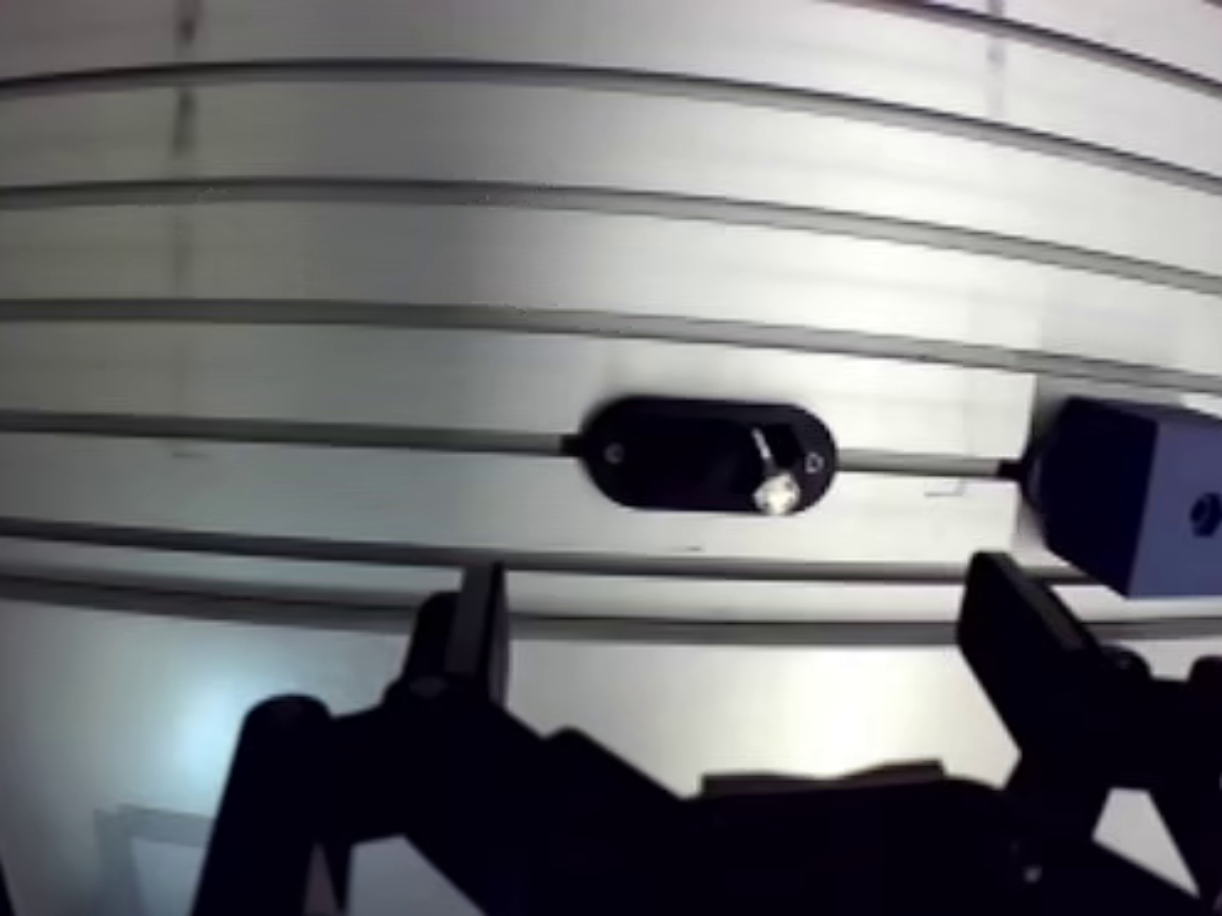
The blue cube at (1149, 495) and the black oval holder at (709, 453) sit about 18 centimeters from each other.
The real width of the black oval holder is roughly 4 centimeters.
The vector from the slotted table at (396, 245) to the bolt at (776, 495) has a length of 18 centimeters.
The actual length of the black oval holder is close to 11 centimeters.
